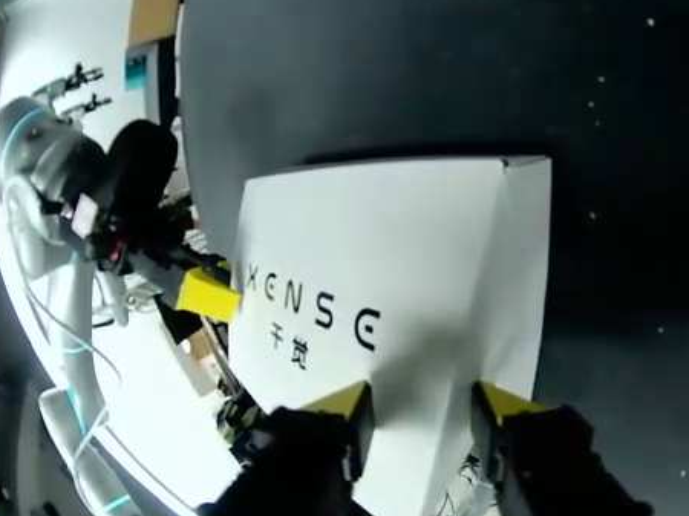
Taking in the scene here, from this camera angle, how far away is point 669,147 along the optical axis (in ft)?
0.20

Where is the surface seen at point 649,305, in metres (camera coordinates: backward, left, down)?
(-0.083, -0.118, 0.019)

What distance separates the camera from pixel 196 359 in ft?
9.68

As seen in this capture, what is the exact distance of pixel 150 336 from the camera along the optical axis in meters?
3.00

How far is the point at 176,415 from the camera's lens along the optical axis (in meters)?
3.08

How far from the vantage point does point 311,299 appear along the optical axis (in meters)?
0.16

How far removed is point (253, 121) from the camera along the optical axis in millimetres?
302

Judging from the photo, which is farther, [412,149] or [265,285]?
[265,285]

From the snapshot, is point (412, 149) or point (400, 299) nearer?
point (400, 299)

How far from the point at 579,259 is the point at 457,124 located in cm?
8.2

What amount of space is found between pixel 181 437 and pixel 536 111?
425.0 cm

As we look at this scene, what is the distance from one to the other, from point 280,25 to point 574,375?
0.32 m

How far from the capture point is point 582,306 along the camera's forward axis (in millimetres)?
110

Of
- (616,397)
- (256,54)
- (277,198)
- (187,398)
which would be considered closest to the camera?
(616,397)

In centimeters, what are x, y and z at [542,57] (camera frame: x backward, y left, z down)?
(-8.8, -7.1, -7.9)

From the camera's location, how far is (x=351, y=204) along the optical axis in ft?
0.46

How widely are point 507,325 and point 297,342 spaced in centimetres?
11.1

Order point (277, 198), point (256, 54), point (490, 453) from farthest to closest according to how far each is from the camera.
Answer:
point (256, 54), point (277, 198), point (490, 453)

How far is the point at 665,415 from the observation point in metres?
0.08

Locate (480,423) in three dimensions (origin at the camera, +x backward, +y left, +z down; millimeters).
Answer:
(-90, -42, 56)

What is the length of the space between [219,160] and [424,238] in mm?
411

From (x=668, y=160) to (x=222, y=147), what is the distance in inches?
18.10
